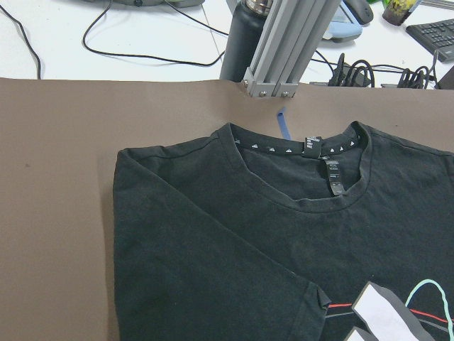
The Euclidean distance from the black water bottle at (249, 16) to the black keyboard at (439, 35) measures 78.1 cm.
